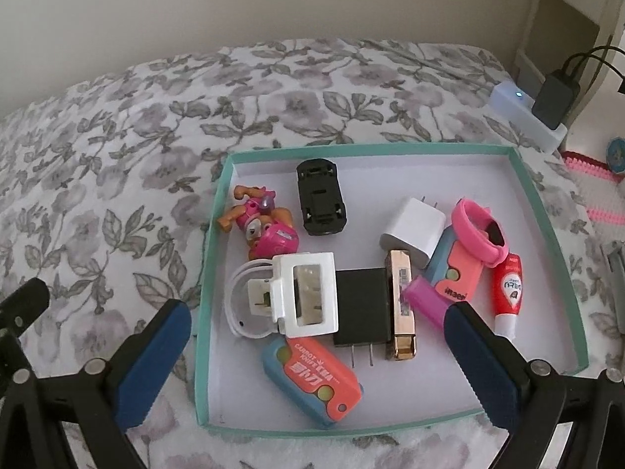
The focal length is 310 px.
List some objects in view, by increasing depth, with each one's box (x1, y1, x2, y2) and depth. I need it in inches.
white tray: [196, 144, 588, 437]; 7.5 in
black power adapter: [333, 268, 393, 366]; 7.6 in
red glue bottle: [492, 253, 522, 341]; 7.9 in
pink wristwatch: [451, 198, 509, 268]; 8.4 in
pink toy figure: [217, 185, 299, 260]; 8.5 in
white charger: [379, 197, 447, 268]; 8.9 in
black toy car: [297, 158, 347, 236]; 9.5 in
black power adapter: [531, 69, 580, 130]; 10.0 in
white power strip: [489, 81, 567, 154]; 12.9 in

